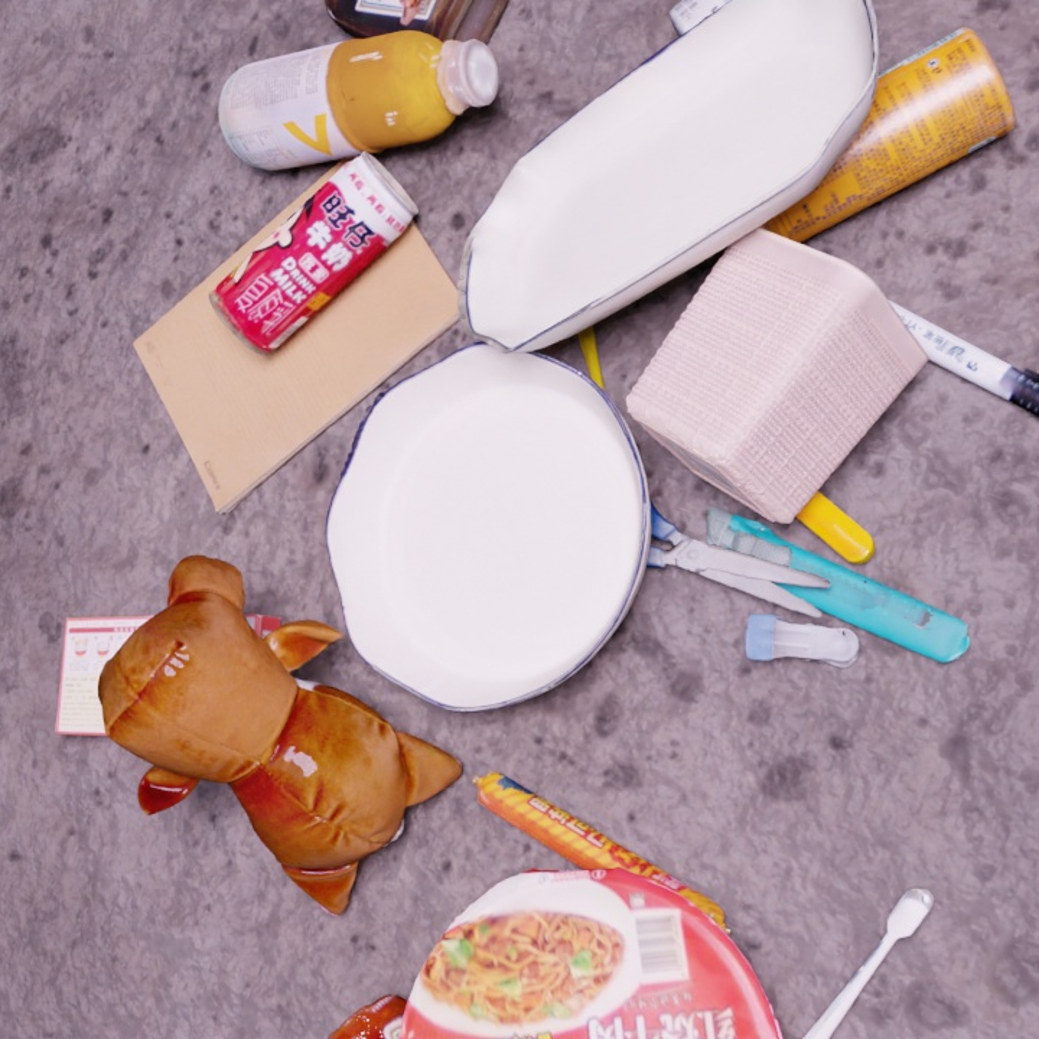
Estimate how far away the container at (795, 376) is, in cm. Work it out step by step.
Edges: (857, 268), (687, 468)
Real size across the view ≈ 13.1 cm
Size in the image = √((857 − 687)² + (468 − 268)²) = 262 px
Focal length ≈ 1320 px
Depth = focal length × real size / size in the image = 1320 × 13.1 / 262 = 66.0 cm
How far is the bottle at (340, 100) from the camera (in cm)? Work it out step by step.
Edges: (219, 126), (499, 70)
Real size across the view ≈ 17.6 cm
Size in the image = √((499 − 219)² + (126 − 70)²) = 286 px
Depth = focal length × real size / size in the image = 1320 × 17.6 / 286 = 81.2 cm
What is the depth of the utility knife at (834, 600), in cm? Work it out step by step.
Edges: (707, 526), (966, 651)
Real size across the view ≈ 14.9 cm
Size in the image = √((966 − 707)² + (651 − 526)²) = 288 px
Depth = focal length × real size / size in the image = 1320 × 14.9 / 288 = 68.3 cm
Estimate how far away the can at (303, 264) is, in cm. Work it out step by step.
Edges: (235, 331), (395, 178)
Real size across the view ≈ 13.7 cm
Size in the image = √((395 − 235)² + (331 − 178)²) = 221 px
Depth = focal length × real size / size in the image = 1320 × 13.7 / 221 = 81.8 cm
